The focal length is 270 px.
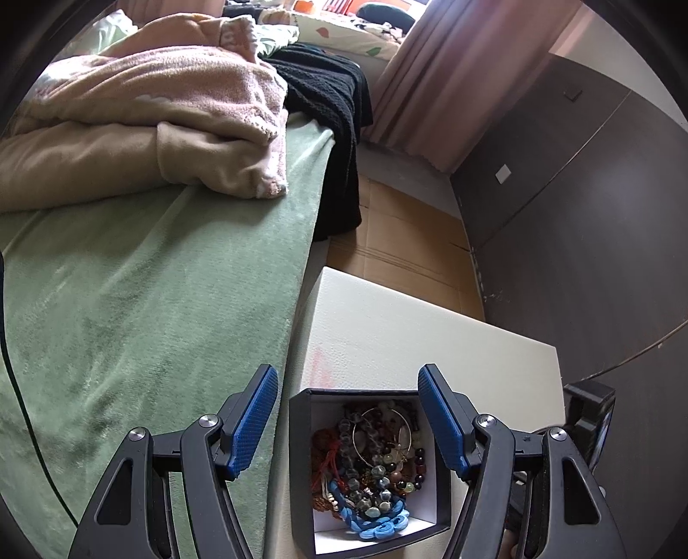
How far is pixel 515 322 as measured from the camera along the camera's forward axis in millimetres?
827

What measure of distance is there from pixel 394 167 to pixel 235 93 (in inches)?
48.45

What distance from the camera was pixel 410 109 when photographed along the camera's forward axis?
1.093 meters

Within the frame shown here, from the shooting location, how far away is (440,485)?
150 millimetres

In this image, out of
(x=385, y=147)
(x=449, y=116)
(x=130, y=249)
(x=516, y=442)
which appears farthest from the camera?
(x=385, y=147)

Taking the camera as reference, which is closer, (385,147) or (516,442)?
(516,442)

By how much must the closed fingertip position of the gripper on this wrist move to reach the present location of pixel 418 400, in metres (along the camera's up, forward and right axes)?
(-0.047, 0.066, 0.058)

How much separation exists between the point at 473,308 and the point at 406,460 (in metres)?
0.944

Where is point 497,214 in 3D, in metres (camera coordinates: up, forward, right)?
(0.391, 1.038, 0.698)

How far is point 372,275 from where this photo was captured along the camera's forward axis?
87.9 cm

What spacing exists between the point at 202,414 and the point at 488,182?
57.22 inches

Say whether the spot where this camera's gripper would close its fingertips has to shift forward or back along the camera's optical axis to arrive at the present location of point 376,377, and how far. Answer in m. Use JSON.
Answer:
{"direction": "forward", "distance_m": 0.098}

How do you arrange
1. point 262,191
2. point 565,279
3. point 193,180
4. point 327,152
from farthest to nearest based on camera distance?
point 565,279
point 327,152
point 262,191
point 193,180

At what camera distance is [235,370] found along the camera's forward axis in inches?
7.42

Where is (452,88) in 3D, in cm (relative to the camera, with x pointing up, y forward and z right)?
(107.5, 95.0, 54.3)

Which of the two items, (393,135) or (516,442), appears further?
(393,135)

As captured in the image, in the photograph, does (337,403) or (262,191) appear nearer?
(337,403)

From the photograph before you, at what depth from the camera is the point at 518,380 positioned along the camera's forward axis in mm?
296

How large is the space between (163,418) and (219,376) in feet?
0.191

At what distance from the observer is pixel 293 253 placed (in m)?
0.270

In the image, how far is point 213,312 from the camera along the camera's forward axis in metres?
0.201

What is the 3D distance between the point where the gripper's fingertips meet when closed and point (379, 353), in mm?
116

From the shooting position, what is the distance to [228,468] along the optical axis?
0.198 ft

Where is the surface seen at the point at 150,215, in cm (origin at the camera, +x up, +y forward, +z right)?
(8.6, 20.9, -20.2)

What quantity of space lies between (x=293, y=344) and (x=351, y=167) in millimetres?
530

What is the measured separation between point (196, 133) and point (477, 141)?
153.9 cm

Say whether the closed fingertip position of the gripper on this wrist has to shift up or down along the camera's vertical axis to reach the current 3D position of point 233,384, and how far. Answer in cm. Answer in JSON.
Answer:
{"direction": "down", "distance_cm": 3.1}
